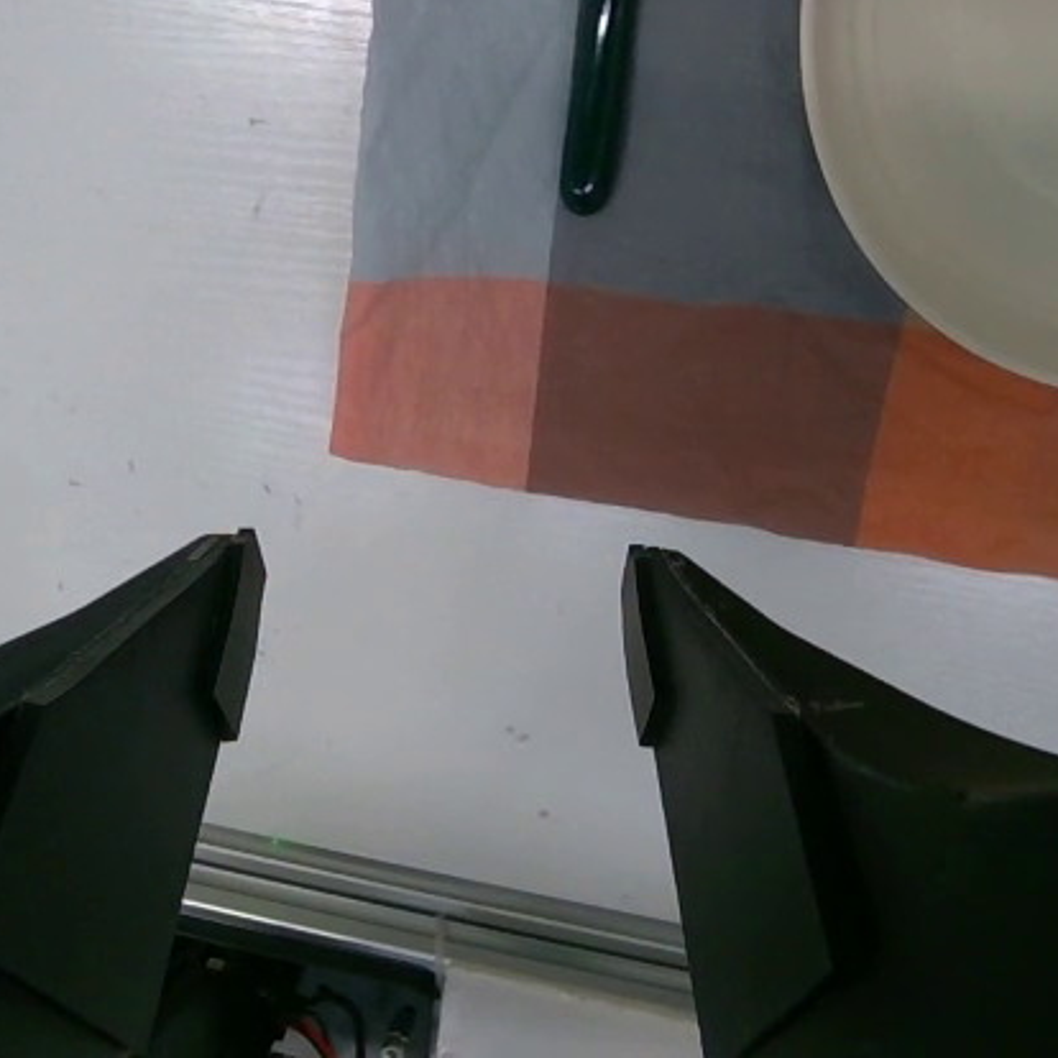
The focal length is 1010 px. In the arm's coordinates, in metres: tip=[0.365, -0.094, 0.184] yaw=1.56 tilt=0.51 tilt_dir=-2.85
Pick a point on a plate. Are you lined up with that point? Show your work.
Plate: pixel (1046, 54)
Where the gripper would land: (551, 298)
Error right in the picture ≈ 0.121 m
Error up in the picture ≈ 0.070 m
Picture right, in the arm's axes = (cos(yaw), sin(yaw)) = (cos(1.56), sin(1.56)) = (0.011, 1.000)
Picture up, in the arm's axes = (-sin(yaw), cos(yaw)) = (-1.000, 0.011)
Move = error right × picture right + error up × picture up = 0.121 × (0.011, 1.000) + 0.070 × (-1.000, 0.011) = (-0.069, 0.122) m
Target = tip + move = (0.365, -0.094) + (-0.069, 0.122) = (0.296, 0.028) m
Distance to move = √((-0.069)² + 0.122²) = 0.140 m
Lined up (within 0.02 m)? 0.140 ≥ 0.02, so no
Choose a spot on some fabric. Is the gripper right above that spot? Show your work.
Fabric: pixel (693, 353)
Where the gripper would land: (551, 298)
Error right in the picture ≈ 0.042 m
Error up in the picture ≈ -0.015 m
Picture right, in the arm's axes = (cos(yaw), sin(yaw)) = (cos(1.56), sin(1.56)) = (0.011, 1.000)
Picture up, in the arm's axes = (-sin(yaw), cos(yaw)) = (-1.000, 0.011)
Move = error right × picture right + error up × picture up = 0.042 × (0.011, 1.000) + (-0.015) × (-1.000, 0.011) = (0.015, 0.042) m
Target = tip + move = (0.365, -0.094) + (0.015, 0.042) = (0.380, -0.052) m
Distance to move = √(0.015² + 0.042²) = 0.045 m
Lined up (within 0.02 m)? 0.045 ≥ 0.02, so no
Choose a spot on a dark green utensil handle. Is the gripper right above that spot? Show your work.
Dark green utensil handle: pixel (604, 60)
Where the gripper would land: (551, 298)
Error right in the picture ≈ 0.012 m
Error up in the picture ≈ 0.067 m
Picture right, in the arm's axes = (cos(yaw), sin(yaw)) = (cos(1.56), sin(1.56)) = (0.011, 1.000)
Picture up, in the arm's axes = (-sin(yaw), cos(yaw)) = (-1.000, 0.011)
Move = error right × picture right + error up × picture up = 0.012 × (0.011, 1.000) + 0.067 × (-1.000, 0.011) = (-0.067, 0.013) m
Target = tip + move = (0.365, -0.094) + (-0.067, 0.013) = (0.298, -0.081) m
Distance to move = √((-0.067)² + 0.013²) = 0.068 m
Lined up (within 0.02 m)? 0.068 ≥ 0.02, so no
